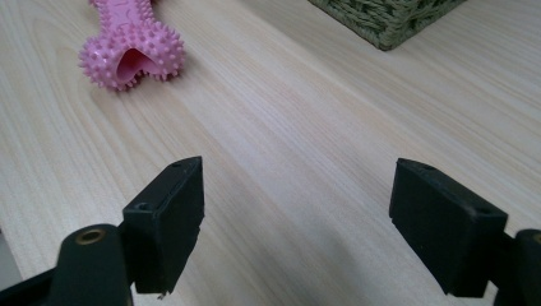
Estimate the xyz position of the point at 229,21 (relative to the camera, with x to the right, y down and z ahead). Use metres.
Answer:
(-0.031, -0.100, 0.209)

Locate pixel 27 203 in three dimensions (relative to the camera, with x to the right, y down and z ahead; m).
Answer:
(-0.122, 0.025, 0.138)

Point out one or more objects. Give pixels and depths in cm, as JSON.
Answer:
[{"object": "toy", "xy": [130, 55], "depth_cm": 16.7}, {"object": "basket", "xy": [389, 22], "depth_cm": 17.7}]

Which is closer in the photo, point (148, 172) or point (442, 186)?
point (442, 186)

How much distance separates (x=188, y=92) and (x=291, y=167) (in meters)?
0.082

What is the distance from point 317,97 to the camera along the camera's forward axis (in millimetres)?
172

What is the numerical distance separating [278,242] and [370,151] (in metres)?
0.071

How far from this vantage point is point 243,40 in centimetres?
19.8

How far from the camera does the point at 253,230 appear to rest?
5.19 inches

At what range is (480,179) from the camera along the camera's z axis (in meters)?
0.145

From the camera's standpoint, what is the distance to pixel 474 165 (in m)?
0.149

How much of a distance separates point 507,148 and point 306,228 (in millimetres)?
123

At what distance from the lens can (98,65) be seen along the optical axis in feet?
0.498

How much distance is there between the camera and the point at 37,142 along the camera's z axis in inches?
6.12

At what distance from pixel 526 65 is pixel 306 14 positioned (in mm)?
154

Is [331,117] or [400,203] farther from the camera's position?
[331,117]

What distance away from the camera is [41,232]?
0.131 metres

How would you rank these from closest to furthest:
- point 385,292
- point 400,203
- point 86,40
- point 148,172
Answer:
point 400,203 → point 385,292 → point 148,172 → point 86,40
